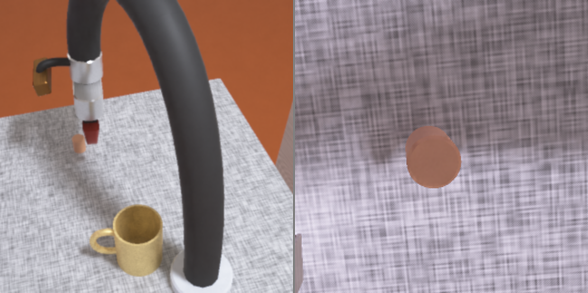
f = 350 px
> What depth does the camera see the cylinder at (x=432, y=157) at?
roughly 5.7 inches
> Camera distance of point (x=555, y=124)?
roughly 7.1 inches
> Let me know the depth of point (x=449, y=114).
roughly 6.8 inches
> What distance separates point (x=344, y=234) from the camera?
roughly 7.1 inches
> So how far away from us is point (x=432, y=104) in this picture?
roughly 6.8 inches
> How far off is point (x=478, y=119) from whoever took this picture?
roughly 6.9 inches
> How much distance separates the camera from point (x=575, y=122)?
roughly 7.2 inches
